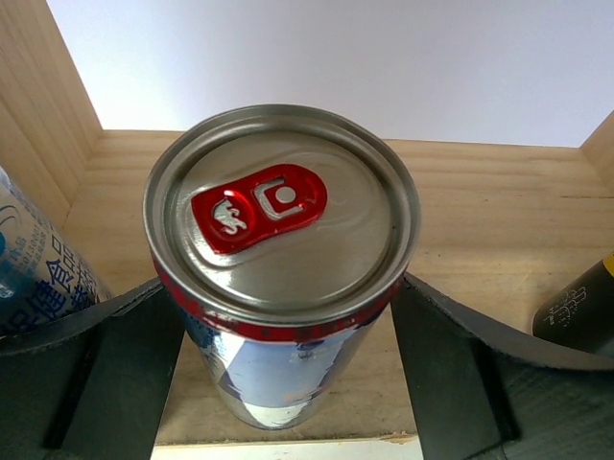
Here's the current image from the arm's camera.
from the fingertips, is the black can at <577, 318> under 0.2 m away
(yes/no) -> Yes.
